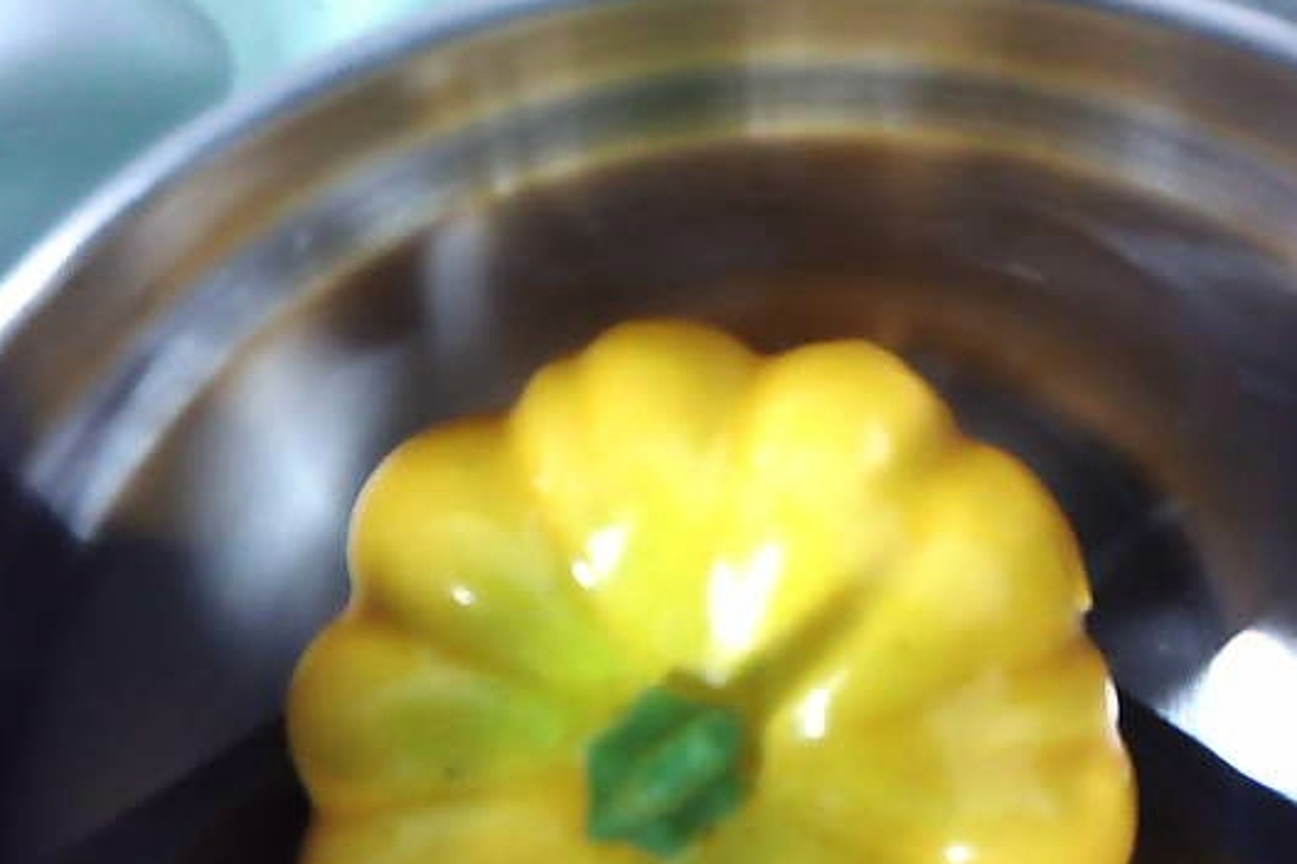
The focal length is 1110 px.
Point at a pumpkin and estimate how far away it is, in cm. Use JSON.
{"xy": [712, 724], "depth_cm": 8.2}
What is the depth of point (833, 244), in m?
0.13
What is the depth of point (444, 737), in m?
0.09
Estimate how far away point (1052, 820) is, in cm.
8.2
